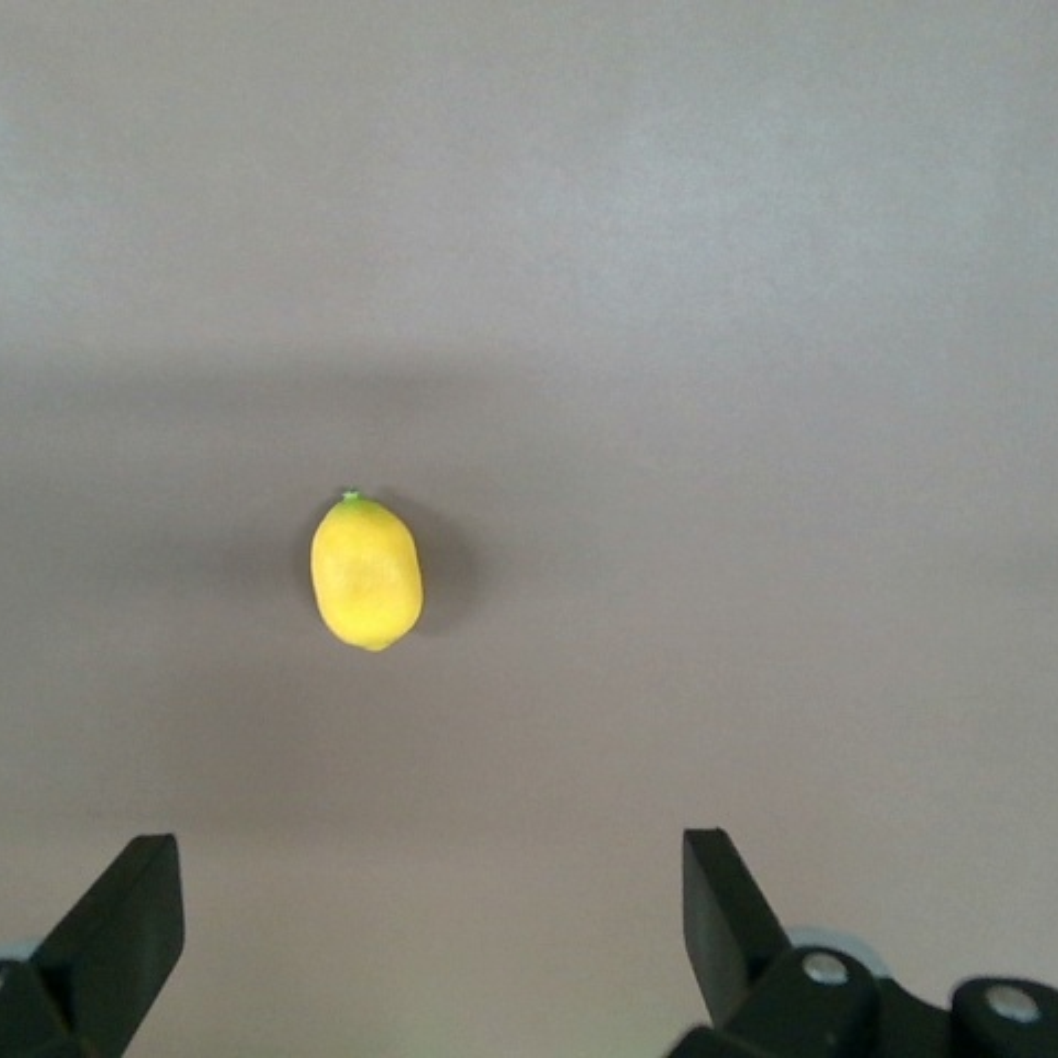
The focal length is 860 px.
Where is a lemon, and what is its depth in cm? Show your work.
Location: (364, 563)
Endpoints: (352, 491), (378, 648)
Span in the image = sqrt((378 - 352)**2 + (648 - 491)**2) = 159 px
Real span ~ 9.0 cm
Depth = focal length * real span / span in the image = 860 * 9.0 / 159 = 48.7 cm
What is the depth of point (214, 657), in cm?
55.1
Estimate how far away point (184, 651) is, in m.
0.551
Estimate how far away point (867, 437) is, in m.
0.490
